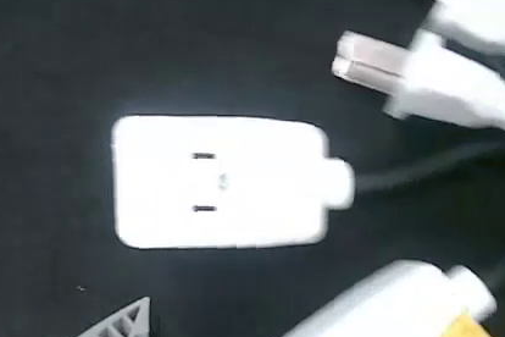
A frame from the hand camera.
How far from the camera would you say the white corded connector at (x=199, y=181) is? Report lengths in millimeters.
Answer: 125
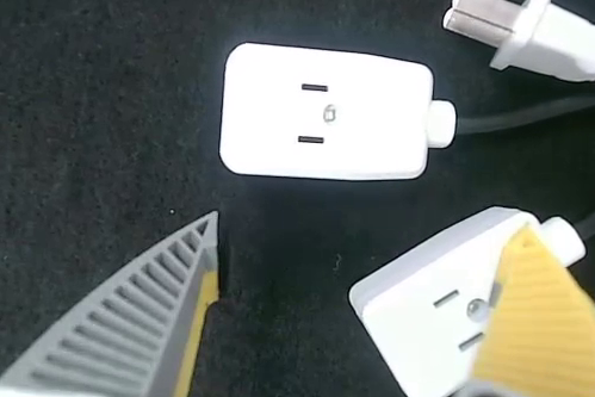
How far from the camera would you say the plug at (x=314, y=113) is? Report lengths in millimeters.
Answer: 123
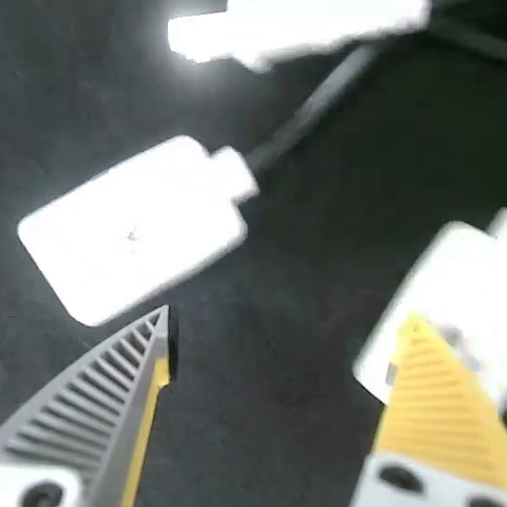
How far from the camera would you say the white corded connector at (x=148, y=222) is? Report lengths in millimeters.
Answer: 116
